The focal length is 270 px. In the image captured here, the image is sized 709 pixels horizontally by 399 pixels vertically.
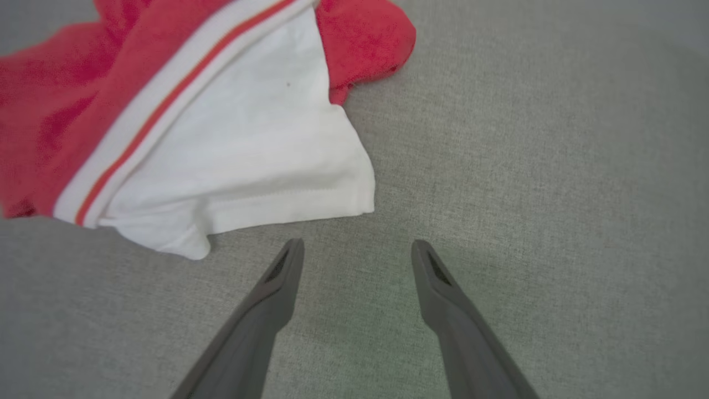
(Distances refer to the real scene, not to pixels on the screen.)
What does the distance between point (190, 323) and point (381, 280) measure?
0.11 m

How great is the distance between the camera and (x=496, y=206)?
17.1 centimetres

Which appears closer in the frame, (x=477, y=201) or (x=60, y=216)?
(x=60, y=216)

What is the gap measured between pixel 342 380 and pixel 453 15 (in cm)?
27.1

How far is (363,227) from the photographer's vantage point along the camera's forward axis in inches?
6.44

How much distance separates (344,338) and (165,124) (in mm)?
141

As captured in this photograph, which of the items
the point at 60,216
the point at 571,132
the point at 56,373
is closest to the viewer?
the point at 60,216

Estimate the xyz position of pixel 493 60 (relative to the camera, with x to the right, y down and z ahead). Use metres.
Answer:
(0.106, -0.104, 0.203)

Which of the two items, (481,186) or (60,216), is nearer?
(60,216)

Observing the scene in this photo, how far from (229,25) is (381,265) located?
0.14 m

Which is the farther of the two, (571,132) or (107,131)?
(571,132)

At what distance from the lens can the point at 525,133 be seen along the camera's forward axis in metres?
0.19

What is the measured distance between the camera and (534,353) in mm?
153

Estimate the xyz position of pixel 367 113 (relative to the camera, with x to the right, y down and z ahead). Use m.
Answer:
(0.010, -0.057, 0.183)

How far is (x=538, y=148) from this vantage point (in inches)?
7.25

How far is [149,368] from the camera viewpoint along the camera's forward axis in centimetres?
14.6

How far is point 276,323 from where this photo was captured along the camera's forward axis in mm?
80

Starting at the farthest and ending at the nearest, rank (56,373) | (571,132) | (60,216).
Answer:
(571,132) > (56,373) > (60,216)

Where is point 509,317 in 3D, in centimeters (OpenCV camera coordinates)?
(9.1, 6.9, 15.6)

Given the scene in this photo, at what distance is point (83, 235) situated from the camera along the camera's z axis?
0.521 feet

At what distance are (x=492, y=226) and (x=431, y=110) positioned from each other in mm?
86

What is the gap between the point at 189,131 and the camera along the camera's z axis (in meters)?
0.13

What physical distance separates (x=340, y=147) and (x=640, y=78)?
0.26 meters
